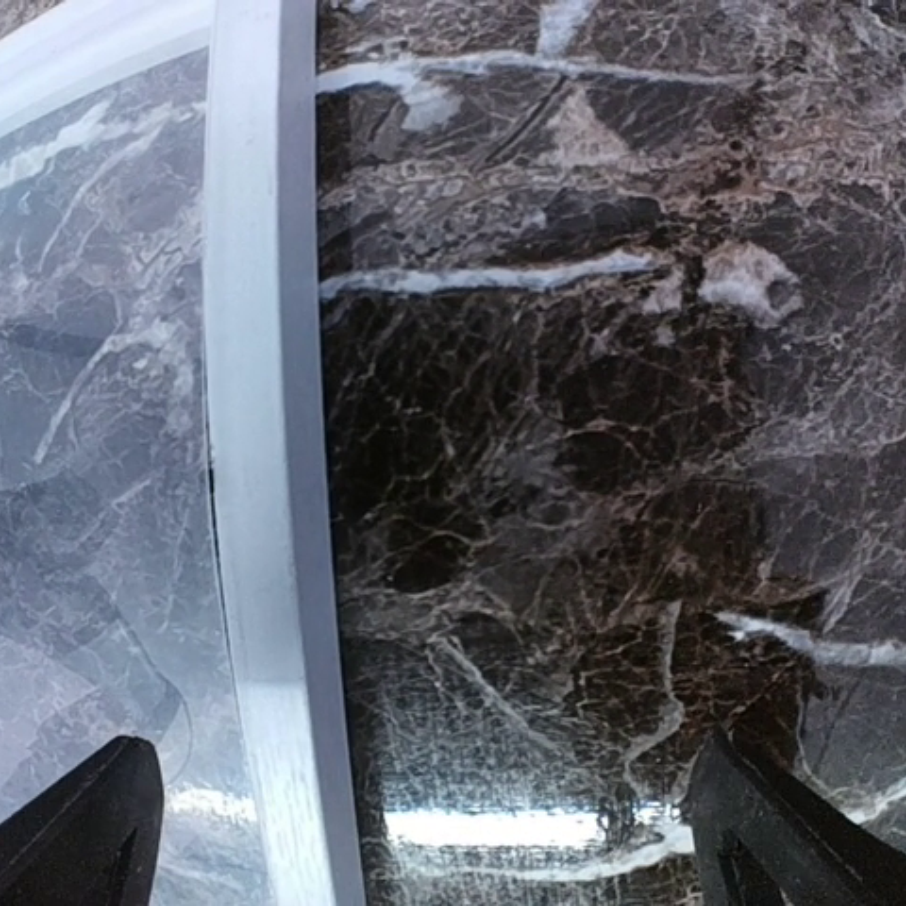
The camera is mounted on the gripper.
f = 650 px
Q: The pane at column 33, row 618 within 200 millimeters of the fingers' ends?
A: Yes.
